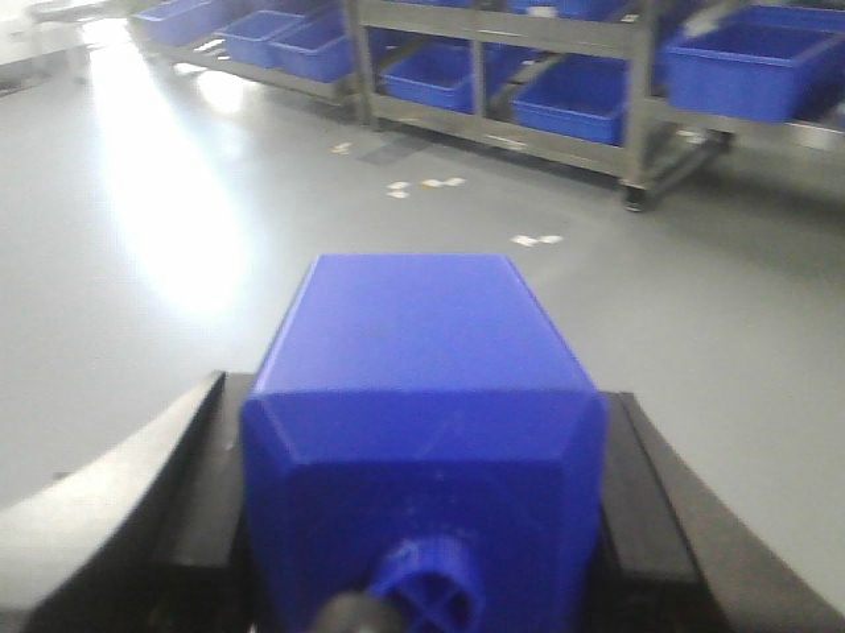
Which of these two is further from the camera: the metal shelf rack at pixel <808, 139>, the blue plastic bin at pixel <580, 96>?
the blue plastic bin
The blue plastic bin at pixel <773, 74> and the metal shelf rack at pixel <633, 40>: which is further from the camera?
the metal shelf rack
